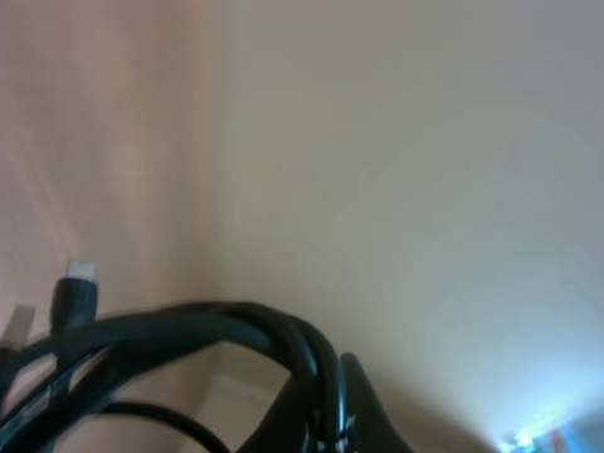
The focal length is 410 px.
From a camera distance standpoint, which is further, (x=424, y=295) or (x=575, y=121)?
(x=424, y=295)

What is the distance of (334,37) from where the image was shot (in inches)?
16.30

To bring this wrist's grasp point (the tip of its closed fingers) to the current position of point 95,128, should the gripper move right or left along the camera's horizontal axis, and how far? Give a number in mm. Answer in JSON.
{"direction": "left", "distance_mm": 154}

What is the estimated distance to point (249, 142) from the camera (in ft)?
1.76

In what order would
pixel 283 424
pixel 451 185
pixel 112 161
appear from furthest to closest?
pixel 451 185
pixel 112 161
pixel 283 424

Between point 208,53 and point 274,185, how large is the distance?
0.656 ft

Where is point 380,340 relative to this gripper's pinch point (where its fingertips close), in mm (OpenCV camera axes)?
(142, 180, 660)

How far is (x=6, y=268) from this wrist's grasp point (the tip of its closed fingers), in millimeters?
257

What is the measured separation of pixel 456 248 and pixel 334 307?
0.845 feet

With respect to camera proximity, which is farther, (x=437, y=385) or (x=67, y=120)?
(x=437, y=385)

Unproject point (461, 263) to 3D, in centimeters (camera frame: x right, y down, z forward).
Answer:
(22.9, 5.3, 56.9)

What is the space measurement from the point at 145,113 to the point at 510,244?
1.500 ft

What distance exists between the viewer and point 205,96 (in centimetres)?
45.4

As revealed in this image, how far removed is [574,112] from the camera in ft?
1.27

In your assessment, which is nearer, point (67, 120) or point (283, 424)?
point (283, 424)

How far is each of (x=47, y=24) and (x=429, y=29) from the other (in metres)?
0.31

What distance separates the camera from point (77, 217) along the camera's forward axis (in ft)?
1.04

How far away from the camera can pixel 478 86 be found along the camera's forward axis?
15.75 inches

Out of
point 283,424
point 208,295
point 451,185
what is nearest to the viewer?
point 283,424

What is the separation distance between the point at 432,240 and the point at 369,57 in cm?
26.6

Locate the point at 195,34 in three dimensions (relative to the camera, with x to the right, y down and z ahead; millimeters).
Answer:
(-100, -181, 392)

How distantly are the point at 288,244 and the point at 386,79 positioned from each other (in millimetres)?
306

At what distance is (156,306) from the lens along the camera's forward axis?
20.24 inches

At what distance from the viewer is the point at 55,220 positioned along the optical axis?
0.30m

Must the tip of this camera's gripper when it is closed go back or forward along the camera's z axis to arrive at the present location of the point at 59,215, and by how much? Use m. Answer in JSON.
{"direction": "forward", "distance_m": 0.202}

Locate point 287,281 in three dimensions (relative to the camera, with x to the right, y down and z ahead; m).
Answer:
(-0.024, 0.095, 0.709)

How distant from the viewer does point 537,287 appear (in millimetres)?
559
